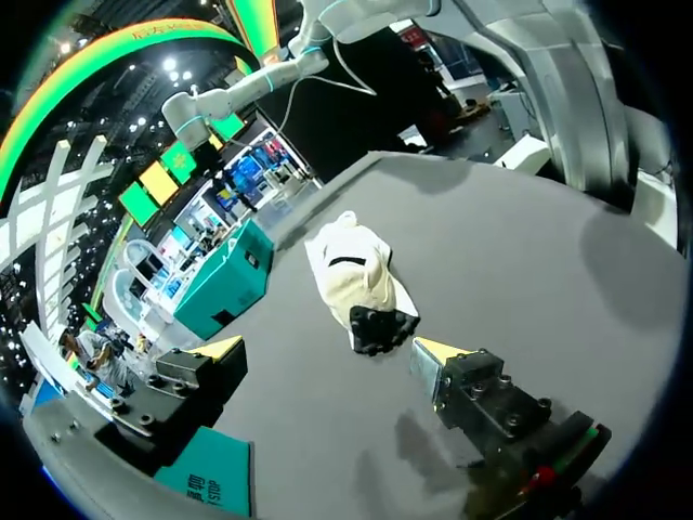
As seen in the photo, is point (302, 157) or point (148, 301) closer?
point (302, 157)

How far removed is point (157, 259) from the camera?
522.0 cm

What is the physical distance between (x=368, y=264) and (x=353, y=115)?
2.474 m

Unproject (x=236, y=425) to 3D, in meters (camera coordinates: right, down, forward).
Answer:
(-0.170, 0.283, 0.282)

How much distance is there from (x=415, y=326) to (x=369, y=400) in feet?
0.328

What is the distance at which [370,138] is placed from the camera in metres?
2.334

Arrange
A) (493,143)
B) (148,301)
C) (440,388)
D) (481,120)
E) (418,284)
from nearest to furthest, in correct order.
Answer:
(440,388) < (418,284) < (493,143) < (481,120) < (148,301)

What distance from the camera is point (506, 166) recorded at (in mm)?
653

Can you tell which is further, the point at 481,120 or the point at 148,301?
the point at 148,301

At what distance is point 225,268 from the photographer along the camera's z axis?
533mm

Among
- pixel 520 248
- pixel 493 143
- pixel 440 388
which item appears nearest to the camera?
pixel 440 388

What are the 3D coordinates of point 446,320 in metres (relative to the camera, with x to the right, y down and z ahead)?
(0.122, 0.070, 0.230)

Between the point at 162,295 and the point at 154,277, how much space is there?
0.651 metres

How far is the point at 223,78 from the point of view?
4.624 meters

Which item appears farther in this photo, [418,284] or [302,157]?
[302,157]

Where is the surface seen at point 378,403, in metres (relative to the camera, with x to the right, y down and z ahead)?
(0.043, 0.154, 0.204)

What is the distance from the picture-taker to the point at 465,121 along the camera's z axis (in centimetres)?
267.3

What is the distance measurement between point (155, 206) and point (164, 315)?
3030 millimetres

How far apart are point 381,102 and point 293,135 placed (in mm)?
1078

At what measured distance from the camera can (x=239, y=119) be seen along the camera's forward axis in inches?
216.91

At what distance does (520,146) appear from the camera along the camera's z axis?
665 mm

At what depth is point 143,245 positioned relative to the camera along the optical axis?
15.921 feet

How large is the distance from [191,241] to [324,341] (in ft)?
23.006
